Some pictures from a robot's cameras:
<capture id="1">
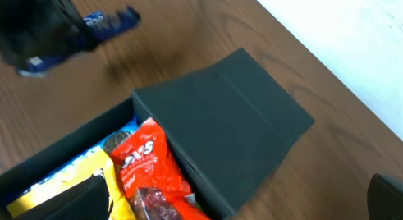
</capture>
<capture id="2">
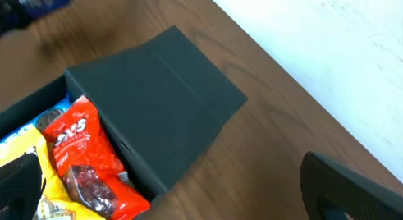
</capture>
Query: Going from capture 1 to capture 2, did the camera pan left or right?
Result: right
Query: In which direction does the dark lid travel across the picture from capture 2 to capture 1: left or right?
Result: right
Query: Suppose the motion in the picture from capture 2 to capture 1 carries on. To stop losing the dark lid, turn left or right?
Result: right
